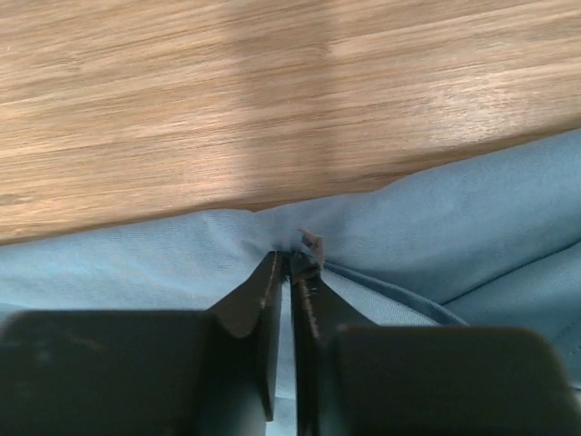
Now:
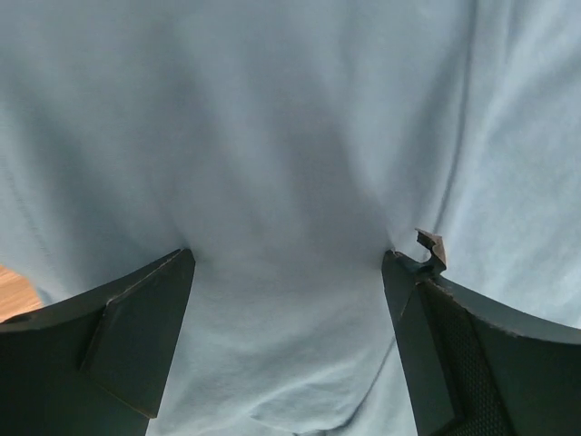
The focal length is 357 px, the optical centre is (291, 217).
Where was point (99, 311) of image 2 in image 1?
on the gripper
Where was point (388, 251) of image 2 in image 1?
on the gripper
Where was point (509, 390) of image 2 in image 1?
on the gripper
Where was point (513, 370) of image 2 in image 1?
on the gripper
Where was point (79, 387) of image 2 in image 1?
on the gripper
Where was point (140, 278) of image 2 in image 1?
on the gripper
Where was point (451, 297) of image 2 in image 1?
on the gripper
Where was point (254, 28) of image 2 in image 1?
out of view
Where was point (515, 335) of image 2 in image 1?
on the gripper
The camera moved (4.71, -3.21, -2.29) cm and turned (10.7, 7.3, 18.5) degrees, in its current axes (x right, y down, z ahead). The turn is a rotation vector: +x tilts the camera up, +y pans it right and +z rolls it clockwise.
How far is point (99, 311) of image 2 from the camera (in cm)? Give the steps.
Match in image 1: it moves with the camera, so can't triangulate
Depth ≈ 8.3 cm
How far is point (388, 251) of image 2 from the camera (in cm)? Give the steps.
Match in image 1: it moves with the camera, so can't triangulate
Depth ≈ 15.4 cm
